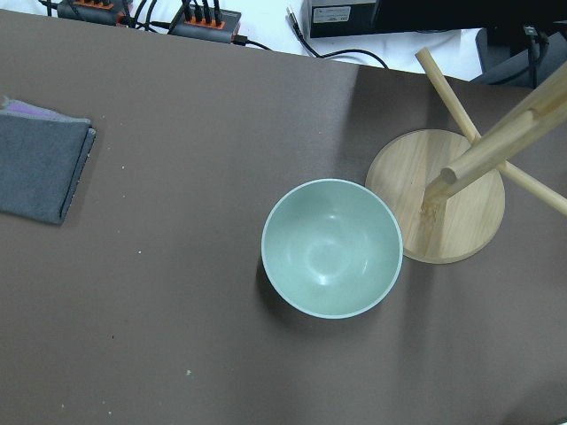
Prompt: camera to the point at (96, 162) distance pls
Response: Around 0.477 meters.

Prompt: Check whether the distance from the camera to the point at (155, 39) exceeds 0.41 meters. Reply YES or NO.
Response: YES

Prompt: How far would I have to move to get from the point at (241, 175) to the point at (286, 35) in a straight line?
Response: I get 0.275 meters.

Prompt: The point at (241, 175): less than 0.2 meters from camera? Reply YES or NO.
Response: NO

